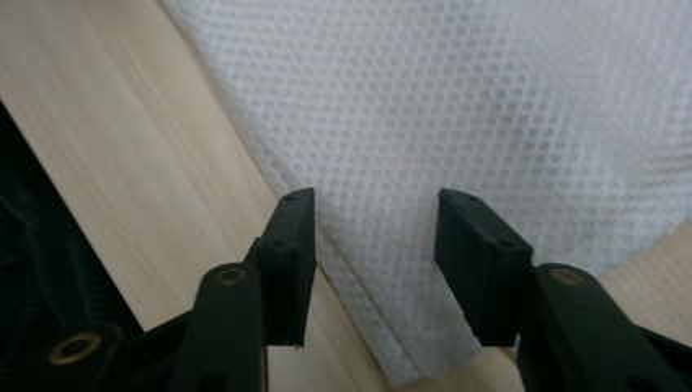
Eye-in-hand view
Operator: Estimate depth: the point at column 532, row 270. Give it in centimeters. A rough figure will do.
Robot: In this image, the depth of the point at column 532, row 270 is roughly 7cm.
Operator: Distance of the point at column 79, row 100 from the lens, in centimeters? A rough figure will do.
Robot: Relative to the camera, the point at column 79, row 100 sits at a depth of 13cm.
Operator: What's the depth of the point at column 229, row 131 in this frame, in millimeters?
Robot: The distance from the camera to the point at column 229, row 131 is 125mm.
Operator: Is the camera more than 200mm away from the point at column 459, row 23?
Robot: no
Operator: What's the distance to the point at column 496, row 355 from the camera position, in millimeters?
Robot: The camera sees the point at column 496, row 355 at a depth of 113mm.
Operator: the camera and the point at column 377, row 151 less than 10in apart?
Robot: yes
